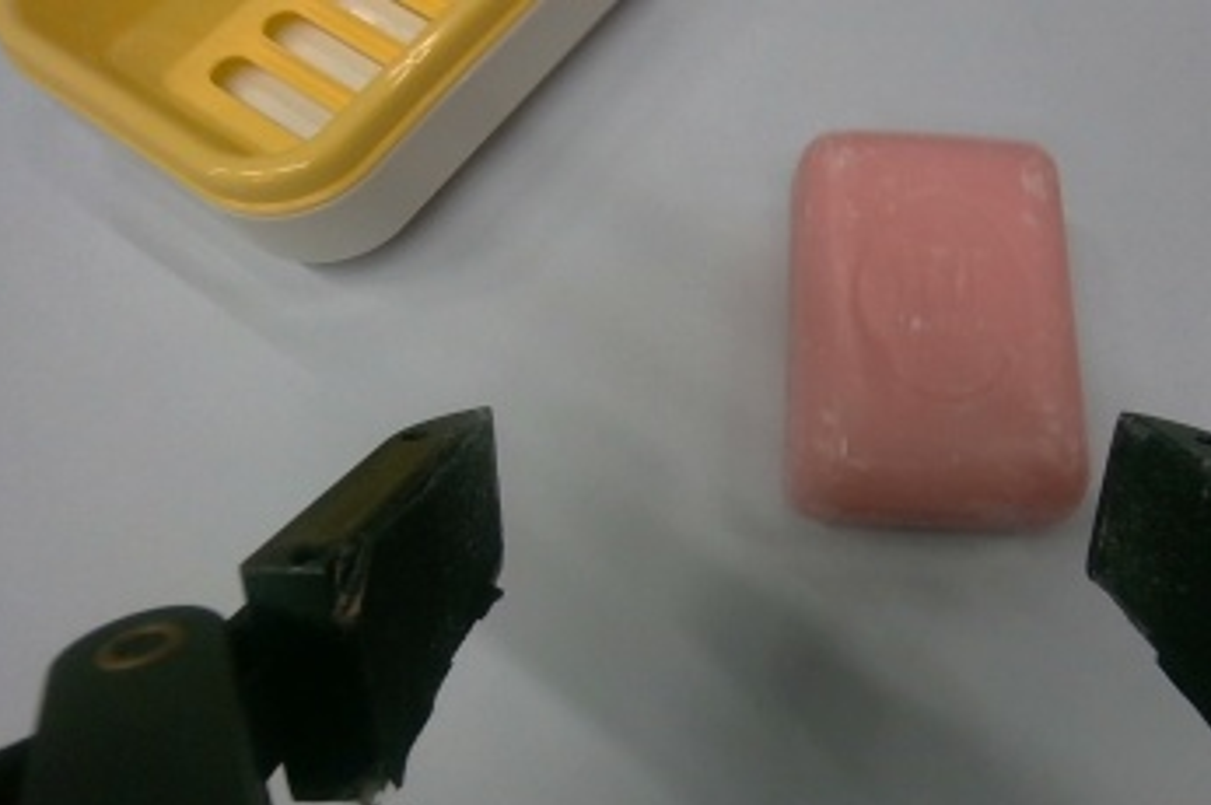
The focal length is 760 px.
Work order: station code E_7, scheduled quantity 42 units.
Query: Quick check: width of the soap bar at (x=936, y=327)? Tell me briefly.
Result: Around 0.054 m across.
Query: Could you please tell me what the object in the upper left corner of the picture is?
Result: A soap dish
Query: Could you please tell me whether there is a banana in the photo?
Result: No, there is no banana in the photo.
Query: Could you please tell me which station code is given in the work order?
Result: The station code given in the work order is E_7.
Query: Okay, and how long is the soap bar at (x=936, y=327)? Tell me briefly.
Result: Best guess, 0.078 m.
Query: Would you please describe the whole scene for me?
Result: A pink bar of soap lies on a plain, pale surface, on the right side of the view. Part of a yellow and white soap dish with slots is visible at the upper left. Two dark gripper fingers reach in from the lower left and the right edge.
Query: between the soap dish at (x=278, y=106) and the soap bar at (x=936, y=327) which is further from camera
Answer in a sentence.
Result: I think the soap dish.
